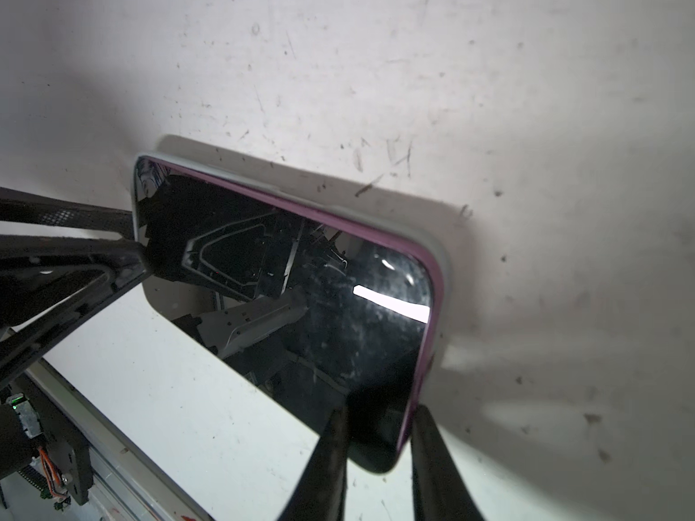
- jaw alignment to the phone at [305, 288]: 0.023 m to the left, 0.032 m up.
- the phone at [305, 288] approach depth from fingertips: 0.021 m.
